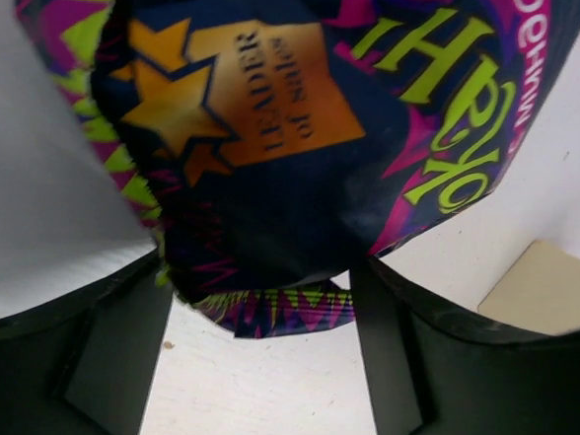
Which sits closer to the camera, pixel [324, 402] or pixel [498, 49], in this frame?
pixel [498, 49]
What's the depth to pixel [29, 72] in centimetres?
10.4
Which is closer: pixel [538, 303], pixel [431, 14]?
pixel [431, 14]
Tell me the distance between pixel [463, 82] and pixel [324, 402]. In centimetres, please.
30.4
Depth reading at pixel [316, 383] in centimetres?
29.7
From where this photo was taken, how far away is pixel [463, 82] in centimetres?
7.9
